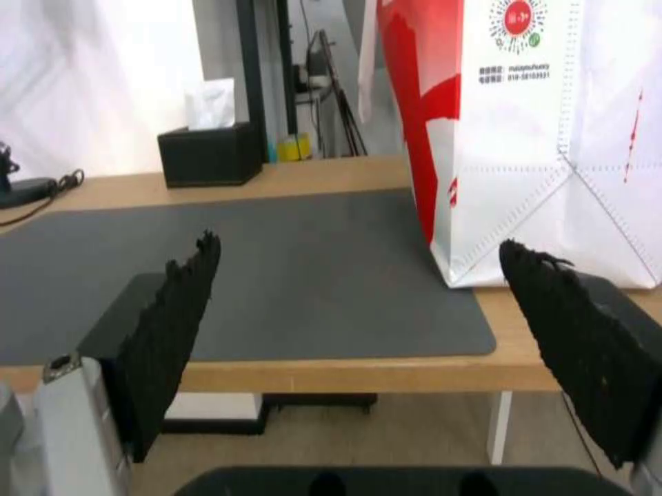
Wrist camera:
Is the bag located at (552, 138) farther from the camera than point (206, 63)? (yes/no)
no
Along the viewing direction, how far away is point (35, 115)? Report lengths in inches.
38.0in
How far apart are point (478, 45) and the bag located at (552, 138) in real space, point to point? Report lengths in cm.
9.3cm
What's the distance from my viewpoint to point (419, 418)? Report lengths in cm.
126.4cm
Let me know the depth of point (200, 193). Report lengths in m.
0.747m
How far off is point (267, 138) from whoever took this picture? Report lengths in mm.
1057mm
